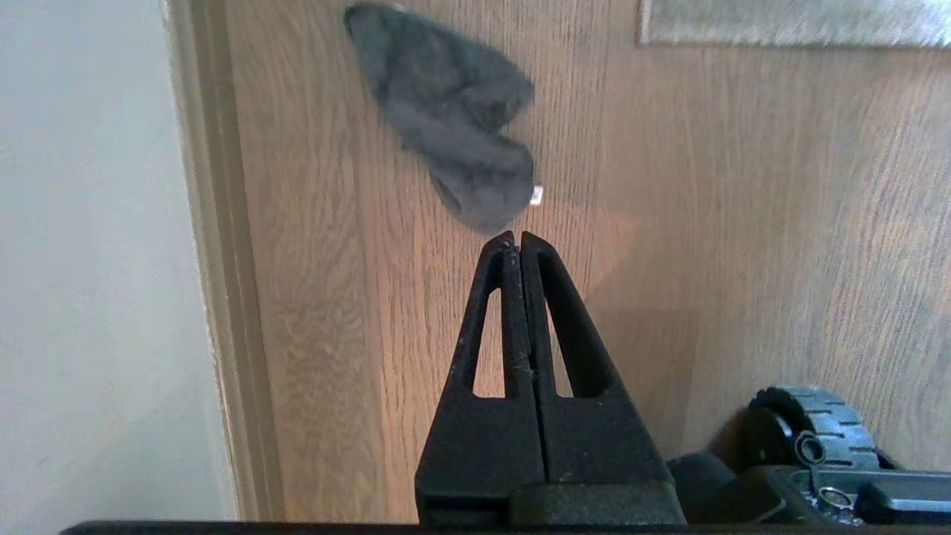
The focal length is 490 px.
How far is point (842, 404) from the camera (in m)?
0.477
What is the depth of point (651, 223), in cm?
51.2
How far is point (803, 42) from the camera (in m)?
0.452
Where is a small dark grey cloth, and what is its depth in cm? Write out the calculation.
Location: (450, 90)
Opposite edges: (401, 135), (509, 61)
Apparent size = sqrt((509 - 401)^2 + (135 - 61)^2) = 131 px
Real size ≈ 12.8 cm
Depth = focal length * real size / apparent size = 490 * 12.8 / 131 = 47.9 cm
